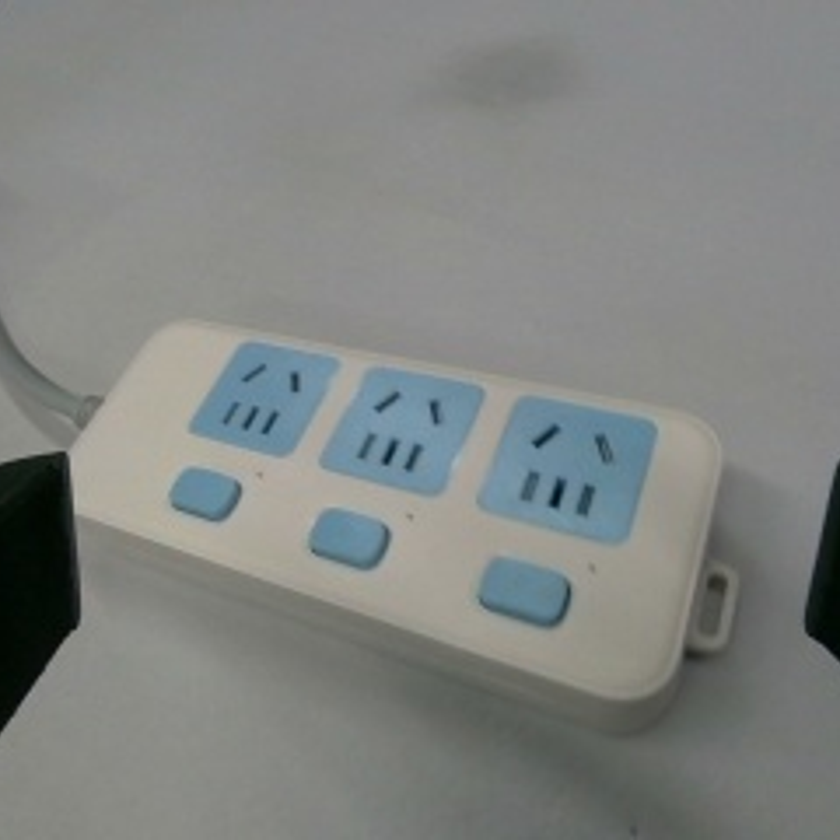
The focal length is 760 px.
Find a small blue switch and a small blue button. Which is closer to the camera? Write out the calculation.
Small blue switch: at (208, 491), depth ≈ 19.4 cm
Small blue button: at (526, 589), depth ≈ 16.1 cm
Depths: 16.1 < 19.4
Closer to the camera: small blue button
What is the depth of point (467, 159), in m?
0.295
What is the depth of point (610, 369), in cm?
22.2
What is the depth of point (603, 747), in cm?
16.6
